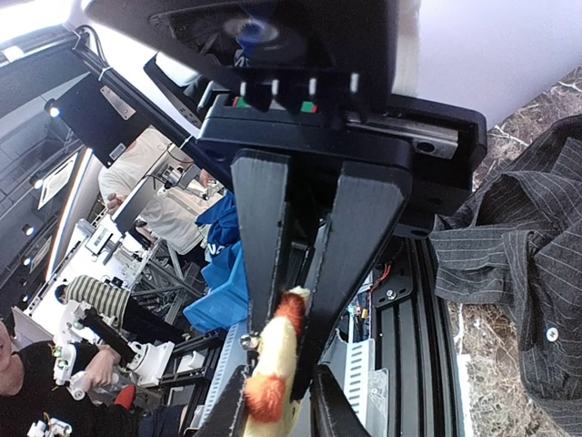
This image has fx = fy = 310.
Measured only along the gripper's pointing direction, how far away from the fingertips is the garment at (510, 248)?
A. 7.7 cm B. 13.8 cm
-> B.
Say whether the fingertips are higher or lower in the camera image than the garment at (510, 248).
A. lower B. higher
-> A.
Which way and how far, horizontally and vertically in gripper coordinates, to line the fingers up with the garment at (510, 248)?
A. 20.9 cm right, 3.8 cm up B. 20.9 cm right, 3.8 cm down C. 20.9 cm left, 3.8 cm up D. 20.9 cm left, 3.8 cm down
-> B.
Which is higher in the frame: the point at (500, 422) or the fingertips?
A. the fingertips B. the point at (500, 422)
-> A.
